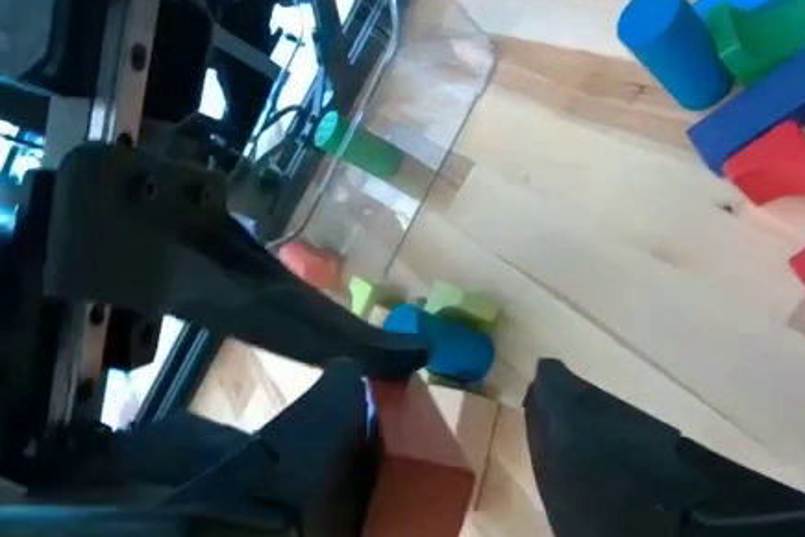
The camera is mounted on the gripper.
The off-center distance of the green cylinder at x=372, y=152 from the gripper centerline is 0.024 metres left.
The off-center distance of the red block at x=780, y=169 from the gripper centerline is 0.140 metres right.
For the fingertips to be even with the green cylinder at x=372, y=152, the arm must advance 0.358 metres.
